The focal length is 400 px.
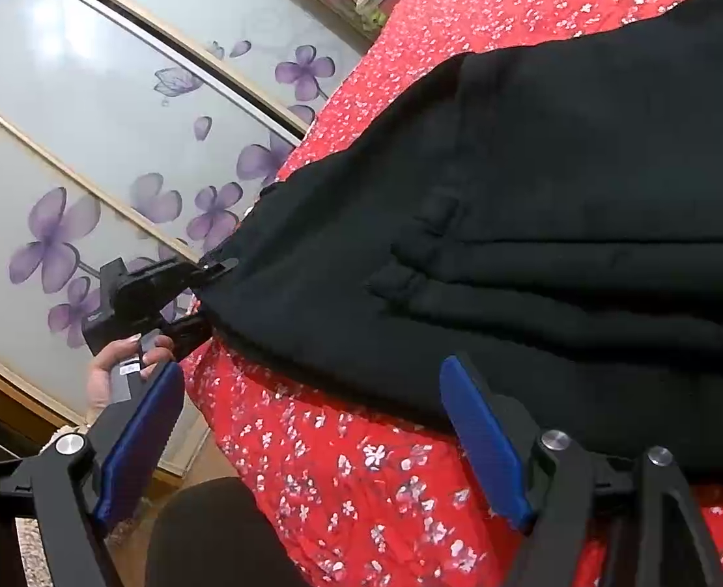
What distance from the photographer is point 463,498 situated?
121 millimetres

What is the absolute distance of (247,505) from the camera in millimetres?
238

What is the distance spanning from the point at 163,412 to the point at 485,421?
82mm

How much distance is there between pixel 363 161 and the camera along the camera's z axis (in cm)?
28.2

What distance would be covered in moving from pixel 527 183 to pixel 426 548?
0.486 ft

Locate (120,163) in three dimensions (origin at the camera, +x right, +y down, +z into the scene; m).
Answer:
(-0.941, -0.498, 1.304)

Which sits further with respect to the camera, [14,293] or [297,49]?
[297,49]

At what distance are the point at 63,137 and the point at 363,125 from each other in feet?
4.52

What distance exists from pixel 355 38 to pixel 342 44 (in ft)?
0.37

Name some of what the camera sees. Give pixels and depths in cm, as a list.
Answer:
- black pants (575, 235): 12.7 cm
- red floral quilt (380, 482): 15.2 cm
- sliding wardrobe doors (54, 144): 113.2 cm

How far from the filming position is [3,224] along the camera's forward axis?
102.7cm

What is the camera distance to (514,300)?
14.1cm

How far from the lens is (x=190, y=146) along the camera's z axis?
4.822 feet

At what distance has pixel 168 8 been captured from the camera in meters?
1.35

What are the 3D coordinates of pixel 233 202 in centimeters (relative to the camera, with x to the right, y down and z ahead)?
(-53.5, -37.9, 159.1)

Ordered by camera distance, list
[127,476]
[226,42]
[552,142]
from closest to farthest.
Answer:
[127,476]
[552,142]
[226,42]

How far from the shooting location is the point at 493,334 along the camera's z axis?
144mm

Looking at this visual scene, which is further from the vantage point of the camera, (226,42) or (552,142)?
(226,42)
